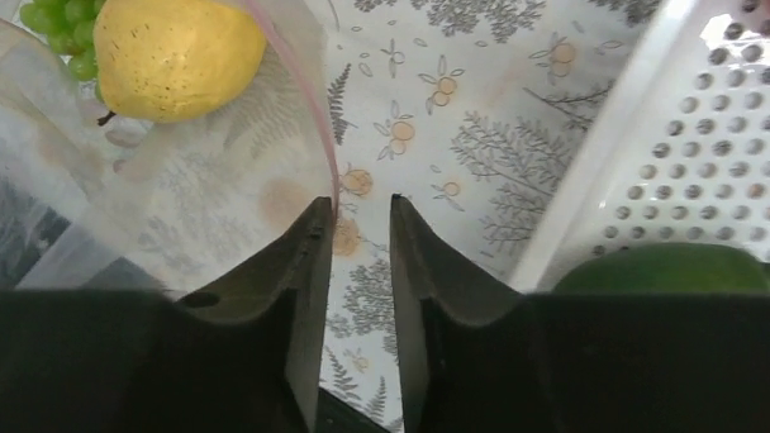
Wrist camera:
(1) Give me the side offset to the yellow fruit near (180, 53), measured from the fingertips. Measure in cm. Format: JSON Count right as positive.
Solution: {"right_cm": -8.3}
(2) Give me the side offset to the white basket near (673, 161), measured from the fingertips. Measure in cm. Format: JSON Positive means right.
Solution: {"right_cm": 14.7}
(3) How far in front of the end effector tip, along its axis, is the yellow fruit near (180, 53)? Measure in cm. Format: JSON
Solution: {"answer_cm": 9.5}
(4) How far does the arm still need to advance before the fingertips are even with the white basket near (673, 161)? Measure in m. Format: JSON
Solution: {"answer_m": 0.063}
